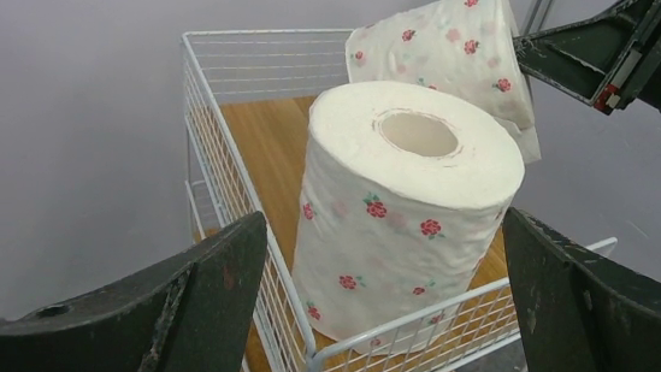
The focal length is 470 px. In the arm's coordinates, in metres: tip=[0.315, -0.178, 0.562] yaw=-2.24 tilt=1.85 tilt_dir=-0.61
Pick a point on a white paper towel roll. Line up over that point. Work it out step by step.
White paper towel roll: pixel (413, 176)
Going straight down, the gripper lands at: (350, 353)
Error right in the image ~ 0.017 m
Error up in the image ~ 0.056 m
Image right, in the arm's axes = (cos(yaw), sin(yaw)) = (cos(-2.24), sin(-2.24)) = (-0.620, -0.784)
Image up, in the arm's axes = (-sin(yaw), cos(yaw)) = (0.784, -0.620)
Move = error right * image right + error up * image up = 0.017 * (-0.620, -0.784) + 0.056 * (0.784, -0.620) = (0.033, -0.048) m
Goal = tip + move = (0.315, -0.178) + (0.033, -0.048) = (0.348, -0.226) m
Distance to move = sqrt(0.033**2 + (-0.048)**2) = 0.058 m
Lined up already (within 0.02 m)? 0.058 >= 0.02, so no
